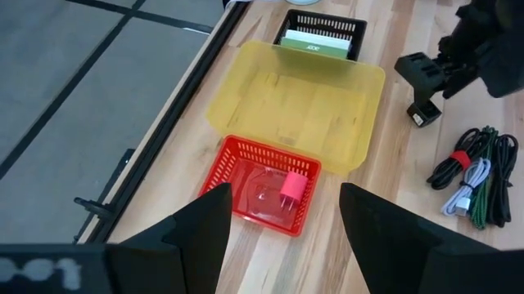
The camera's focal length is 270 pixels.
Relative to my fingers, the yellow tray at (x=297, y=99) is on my right.
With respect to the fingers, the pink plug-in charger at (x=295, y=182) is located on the right.
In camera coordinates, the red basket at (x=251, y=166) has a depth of 44.8 centimetres.
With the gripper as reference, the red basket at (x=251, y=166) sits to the left.
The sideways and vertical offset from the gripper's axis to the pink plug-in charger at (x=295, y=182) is 3.7 centimetres right and 12.7 centimetres down.
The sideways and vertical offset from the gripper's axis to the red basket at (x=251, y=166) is 3.2 centimetres left and 12.4 centimetres down.
